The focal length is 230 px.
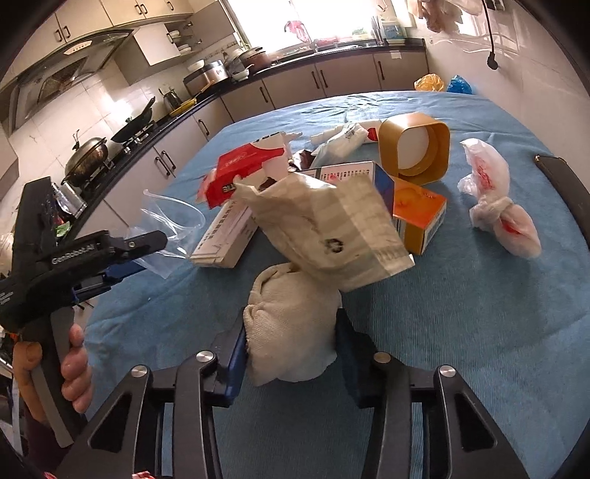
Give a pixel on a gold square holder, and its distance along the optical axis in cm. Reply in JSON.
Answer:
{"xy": [415, 147], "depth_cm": 17.0}

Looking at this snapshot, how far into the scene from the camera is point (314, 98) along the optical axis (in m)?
1.208

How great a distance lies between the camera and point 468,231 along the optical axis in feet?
0.446

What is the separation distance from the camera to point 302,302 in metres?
0.100

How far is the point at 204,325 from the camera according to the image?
6.51 inches

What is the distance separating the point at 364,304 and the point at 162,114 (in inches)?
78.54

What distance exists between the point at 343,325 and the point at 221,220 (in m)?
0.167

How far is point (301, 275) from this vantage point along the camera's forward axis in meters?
0.108

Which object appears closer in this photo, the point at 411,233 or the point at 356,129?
the point at 411,233

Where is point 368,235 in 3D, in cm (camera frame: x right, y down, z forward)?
(2.4, -0.6, 6.7)

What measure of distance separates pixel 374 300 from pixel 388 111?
33.8cm

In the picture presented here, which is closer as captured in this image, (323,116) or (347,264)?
(347,264)

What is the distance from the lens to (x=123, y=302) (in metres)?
0.220

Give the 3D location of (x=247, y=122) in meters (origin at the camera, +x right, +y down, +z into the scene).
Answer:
(-0.106, -0.329, 0.488)

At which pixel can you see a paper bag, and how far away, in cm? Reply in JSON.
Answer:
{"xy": [332, 228], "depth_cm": 7.2}

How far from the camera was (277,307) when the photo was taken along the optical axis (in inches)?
3.94

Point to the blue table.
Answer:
(479,332)

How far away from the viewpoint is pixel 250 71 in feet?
4.120

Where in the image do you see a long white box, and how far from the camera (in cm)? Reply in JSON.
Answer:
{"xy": [225, 236], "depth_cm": 19.5}

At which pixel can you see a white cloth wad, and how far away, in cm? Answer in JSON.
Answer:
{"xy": [291, 328], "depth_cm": 9.6}

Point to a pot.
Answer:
[87,162]

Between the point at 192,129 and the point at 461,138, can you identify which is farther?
the point at 192,129

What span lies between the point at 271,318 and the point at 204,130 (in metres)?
1.476
